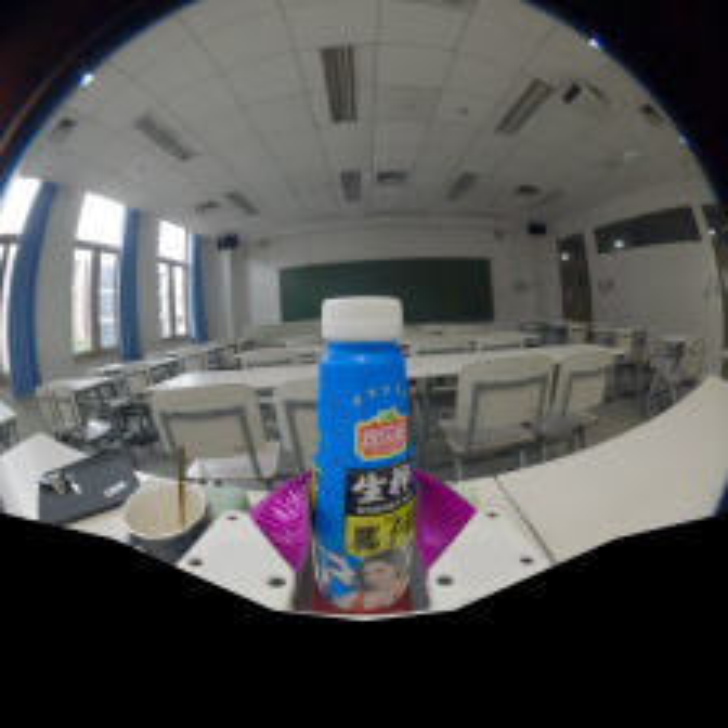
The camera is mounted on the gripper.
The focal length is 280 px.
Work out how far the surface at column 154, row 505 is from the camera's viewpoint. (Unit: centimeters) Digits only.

15.9

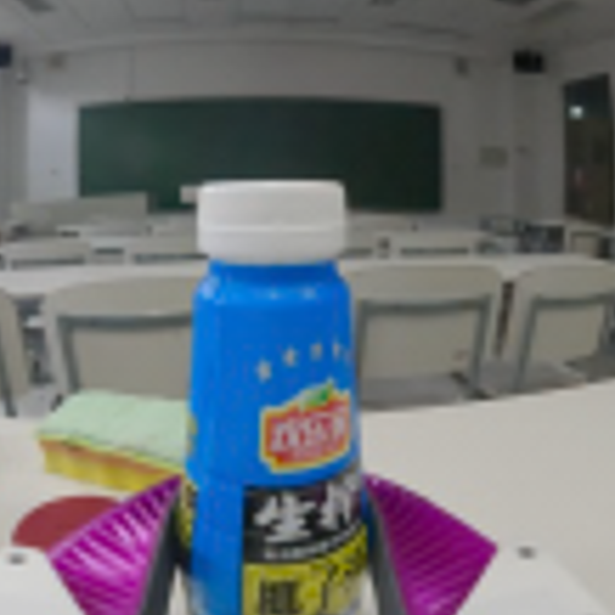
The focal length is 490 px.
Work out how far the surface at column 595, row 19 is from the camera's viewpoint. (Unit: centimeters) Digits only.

407.0

